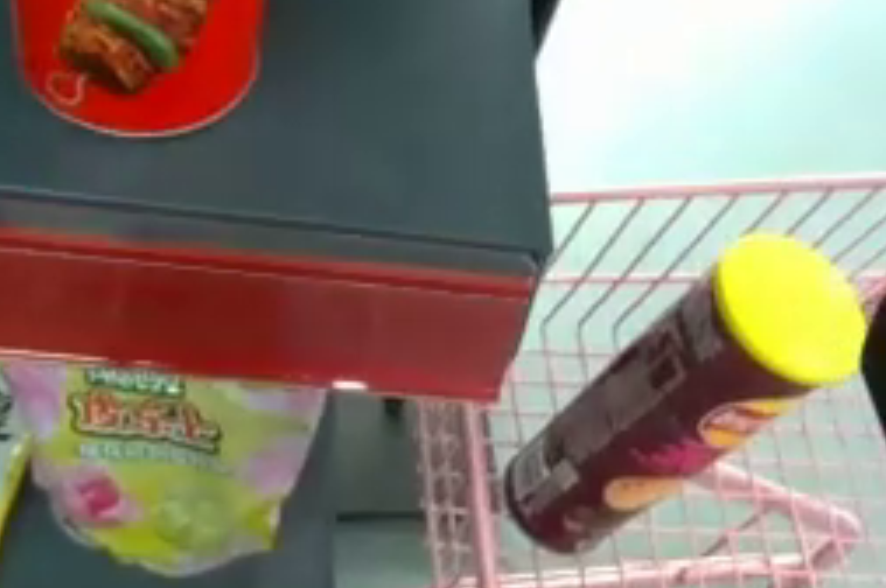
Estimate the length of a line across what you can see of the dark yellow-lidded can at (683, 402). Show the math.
True span: about 6.3 cm
Opposite edges: (641, 336), (719, 457)
Span in the image = sqrt((719 - 641)^2 + (457 - 336)^2) = 144 px
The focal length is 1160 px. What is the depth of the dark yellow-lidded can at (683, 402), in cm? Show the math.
Depth = focal length * true span / span in the image = 1160 * 6.3 / 144 = 50.8 cm
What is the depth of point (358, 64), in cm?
32.8
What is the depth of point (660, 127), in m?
1.767
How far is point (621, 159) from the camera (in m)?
1.727
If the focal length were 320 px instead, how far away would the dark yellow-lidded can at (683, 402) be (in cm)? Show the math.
Depth = focal length * true span / span in the image = 320 * 6.3 / 144 = 14.0 cm
